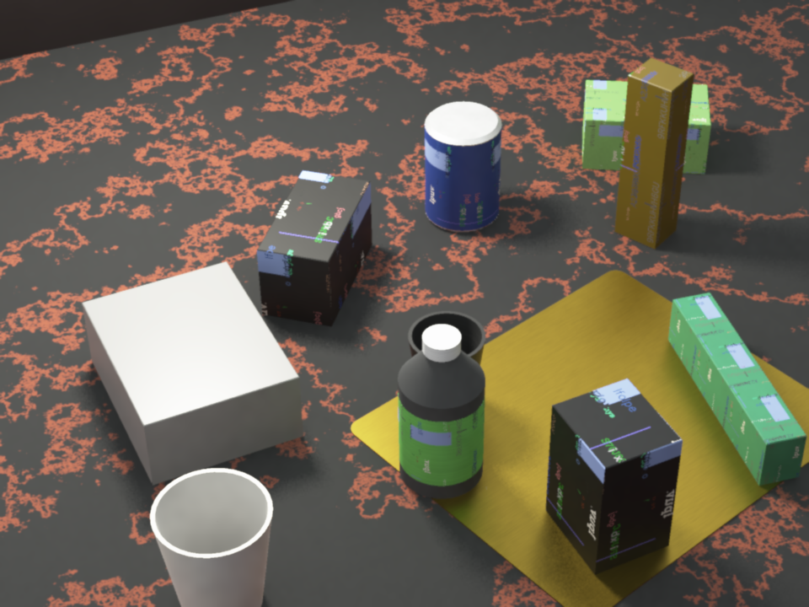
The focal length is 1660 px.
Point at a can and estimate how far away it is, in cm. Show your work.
Location: (463, 166)
Endpoints: (463, 102), (463, 232)
Apparent span = 232 − 102 = 130 px
Actual span ≈ 12.7 cm
Depth = focal length × actual span ÷ apparent span = 1660 × 12.7 ÷ 130 = 162.2 cm
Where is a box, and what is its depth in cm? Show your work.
Location: (653, 152)
Endpoints: (622, 150), (684, 157)
Apparent span = √((684 − 622)² + (157 − 150)²) = 62 px
Actual span ≈ 6.0 cm
Depth = focal length × actual span ÷ apparent span = 1660 × 6.0 ÷ 62 = 160.6 cm
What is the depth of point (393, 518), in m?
1.340
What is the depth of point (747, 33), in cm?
193.0
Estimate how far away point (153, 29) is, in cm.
195.3
